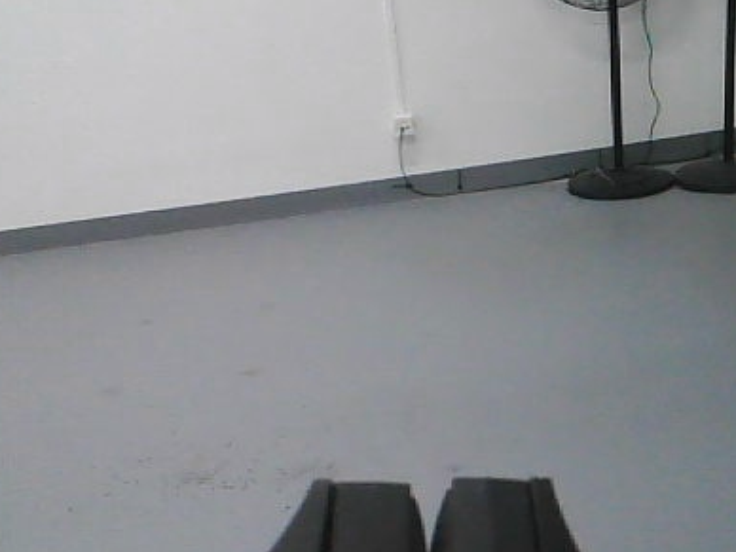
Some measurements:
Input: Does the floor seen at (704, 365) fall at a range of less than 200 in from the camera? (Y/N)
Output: Y
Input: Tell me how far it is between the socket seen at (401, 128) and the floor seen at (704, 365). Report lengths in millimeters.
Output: around 1810 mm
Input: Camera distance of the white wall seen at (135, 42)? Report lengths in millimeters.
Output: around 3463 mm
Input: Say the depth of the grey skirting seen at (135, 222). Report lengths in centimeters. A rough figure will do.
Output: around 367 cm
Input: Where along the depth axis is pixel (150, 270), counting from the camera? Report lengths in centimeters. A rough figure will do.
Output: around 327 cm
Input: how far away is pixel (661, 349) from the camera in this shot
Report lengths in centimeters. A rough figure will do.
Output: around 220 cm
